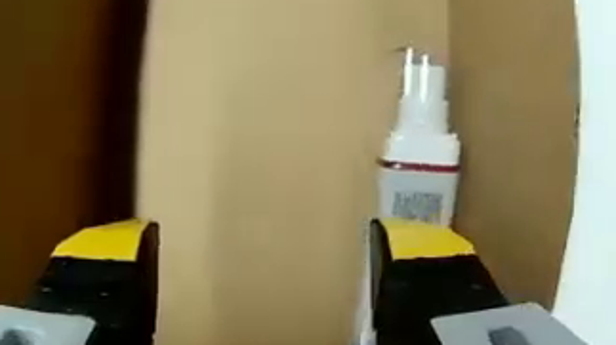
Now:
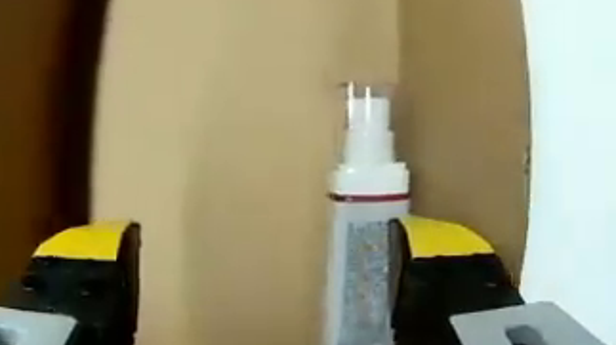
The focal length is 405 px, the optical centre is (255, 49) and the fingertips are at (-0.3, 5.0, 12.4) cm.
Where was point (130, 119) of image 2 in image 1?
[176, 99]
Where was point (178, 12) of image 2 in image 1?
out of view
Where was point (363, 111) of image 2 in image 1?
[419, 78]
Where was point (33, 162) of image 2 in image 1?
[78, 146]
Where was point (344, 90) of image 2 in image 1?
[401, 55]
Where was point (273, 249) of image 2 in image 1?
[313, 227]
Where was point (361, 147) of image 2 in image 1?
[416, 116]
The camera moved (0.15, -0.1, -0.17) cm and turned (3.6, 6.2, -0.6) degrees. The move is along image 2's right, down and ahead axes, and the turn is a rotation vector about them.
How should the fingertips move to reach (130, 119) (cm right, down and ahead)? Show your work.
Match in image 1: (176, 99)
Lens distortion: small
Without the rotation = (176, 99) rotated by (-3.6, -6.2, 0.6) degrees = (128, 126)
Disparity in y = 126 - 119 = 7 px, too small to triangulate
Depth by eye ≈ 16.3 cm
Right of the camera ≈ -5.2 cm
Down from the camera ≈ 2.9 cm
Offset = (right, down, depth) - fingertips = (-5.2, 2.9, 16.3) - (-0.3, 5.0, 12.4) = (-4.9, -2.1, 3.9) cm
Is that point where the fingertips would close? no
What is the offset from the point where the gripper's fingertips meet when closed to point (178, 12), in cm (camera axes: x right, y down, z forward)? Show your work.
Match in image 1: out of view, so can't triangulate
Depth by eye ≈ 17.1 cm
Right of the camera = (x - centre x) * depth / focal length = (178 - 255) * 17.1 / 405 = -3.3 cm
Down from the camera = (y - centre y) * depth / focal length = (12 - 49) * 17.1 / 405 = -1.6 cm
Offset = (right, down, depth) - fingertips = (-3.3, -1.6, 17.1) - (-0.3, 5.0, 12.4) = (-3.0, -6.6, 4.7) cm
Is that point where the fingertips would close? no
